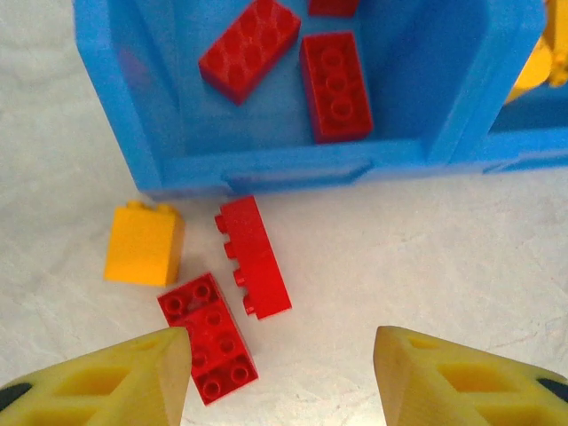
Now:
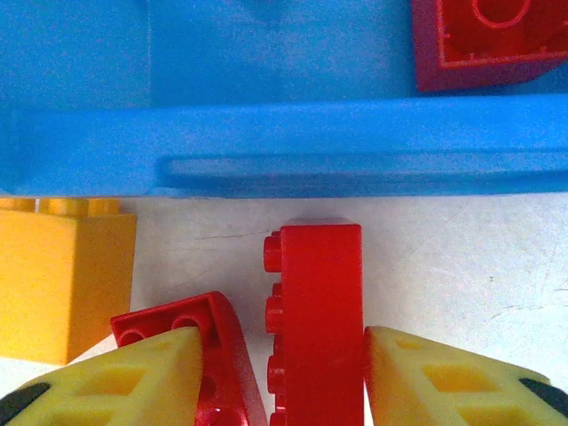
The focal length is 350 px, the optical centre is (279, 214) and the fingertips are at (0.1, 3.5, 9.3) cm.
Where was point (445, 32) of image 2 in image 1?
[322, 120]
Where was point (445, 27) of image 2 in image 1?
[322, 119]
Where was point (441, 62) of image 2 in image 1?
[322, 133]
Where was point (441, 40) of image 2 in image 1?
[320, 124]
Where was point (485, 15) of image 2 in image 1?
[337, 114]
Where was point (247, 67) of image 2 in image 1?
[233, 136]
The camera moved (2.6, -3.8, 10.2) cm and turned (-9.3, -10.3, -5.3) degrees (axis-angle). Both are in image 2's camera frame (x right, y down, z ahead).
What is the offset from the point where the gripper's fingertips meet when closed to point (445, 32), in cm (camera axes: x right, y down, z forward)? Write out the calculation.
Match in image 1: (322, 120)
Lens distortion: small, but there's too little parallax to triangulate reliably
Depth by eye ≈ 9.5 cm
Right of the camera = (x - centre x) * depth / focal length = (445 - 279) * 9.5 / 350 = 4.5 cm
Down from the camera = (y - centre y) * depth / focal length = (32 - 214) * 9.5 / 350 = -4.9 cm
From the fingertips = (right, down, depth) - fingertips = (4.5, -4.9, 9.5) - (0.1, 3.5, 9.3) = (4.4, -8.4, 0.2) cm
Is that point where the fingertips would close? no
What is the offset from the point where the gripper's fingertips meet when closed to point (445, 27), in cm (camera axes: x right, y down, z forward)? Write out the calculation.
Match in image 1: (322, 119)
Lens distortion: small, but there's too little parallax to triangulate reliably
Depth by eye ≈ 9.4 cm
Right of the camera = (x - centre x) * depth / focal length = (445 - 279) * 9.4 / 350 = 4.5 cm
Down from the camera = (y - centre y) * depth / focal length = (27 - 214) * 9.4 / 350 = -5.0 cm
From the fingertips = (right, down, depth) - fingertips = (4.5, -5.0, 9.4) - (0.1, 3.5, 9.3) = (4.4, -8.5, 0.1) cm
Is that point where the fingertips would close? no
